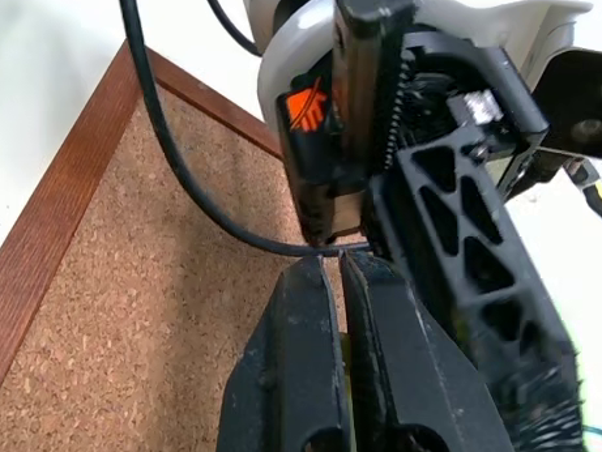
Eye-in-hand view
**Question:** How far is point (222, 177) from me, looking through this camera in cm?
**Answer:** Roughly 23.1 centimetres

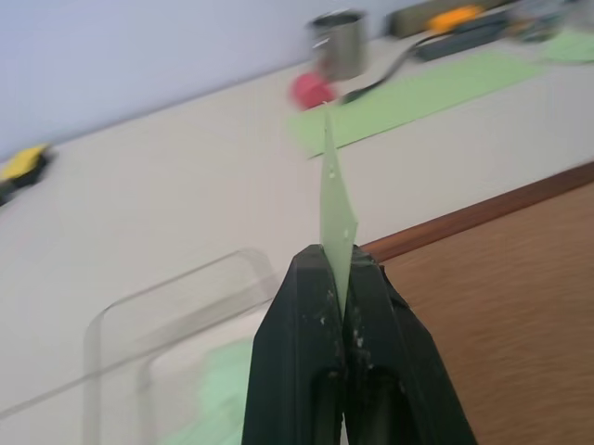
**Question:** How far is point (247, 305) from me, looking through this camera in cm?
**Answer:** Roughly 26.5 centimetres

